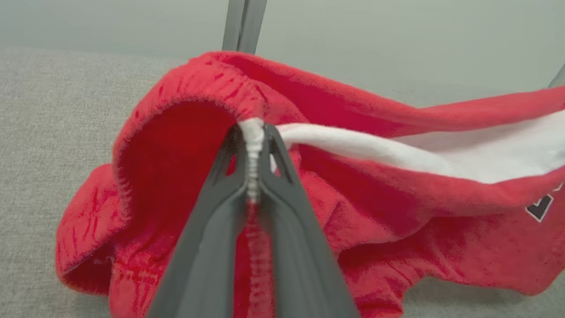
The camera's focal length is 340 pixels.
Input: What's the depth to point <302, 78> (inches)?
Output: 5
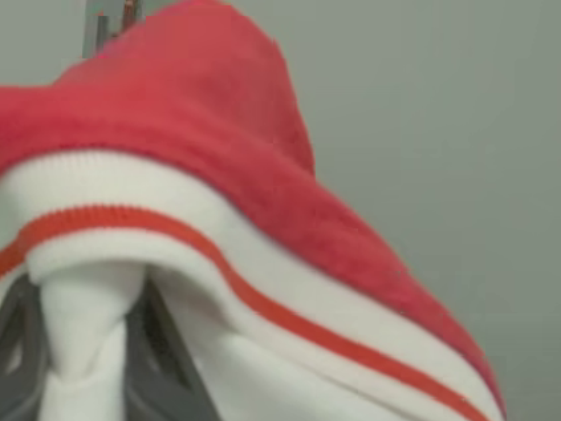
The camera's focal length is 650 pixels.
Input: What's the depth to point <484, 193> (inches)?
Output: 32
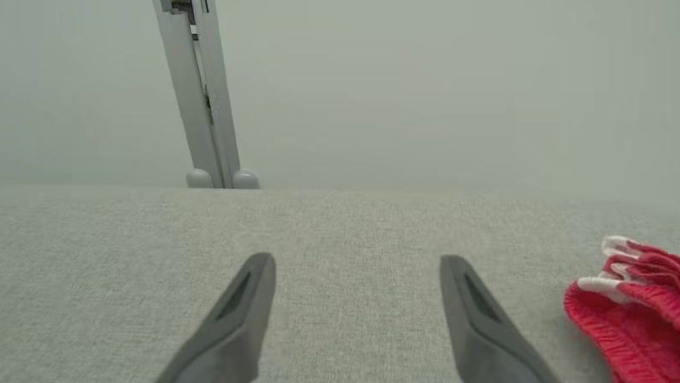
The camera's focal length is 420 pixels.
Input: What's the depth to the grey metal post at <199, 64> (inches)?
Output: 24
